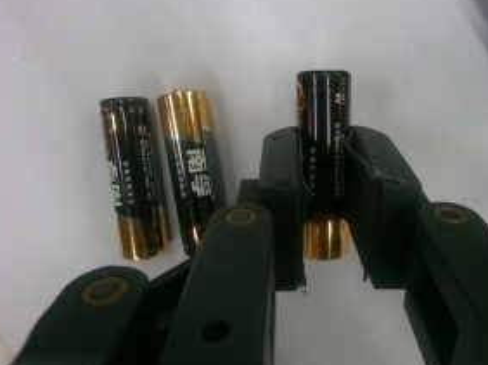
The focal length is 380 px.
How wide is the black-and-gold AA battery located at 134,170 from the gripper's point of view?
0.014 m

